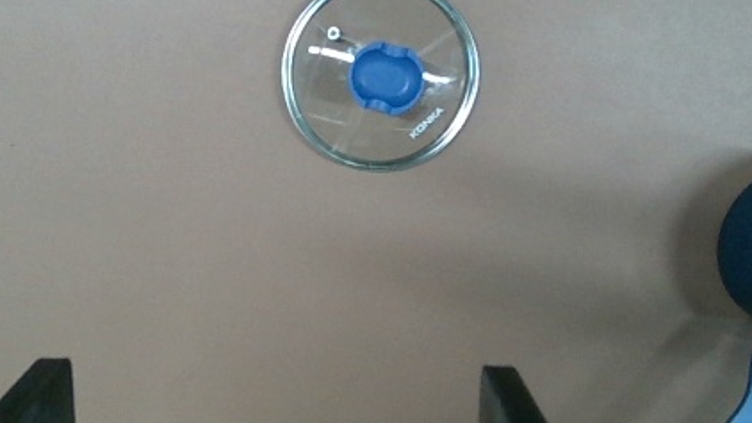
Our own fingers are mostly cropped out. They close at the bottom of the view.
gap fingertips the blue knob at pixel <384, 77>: 0.416 meters.
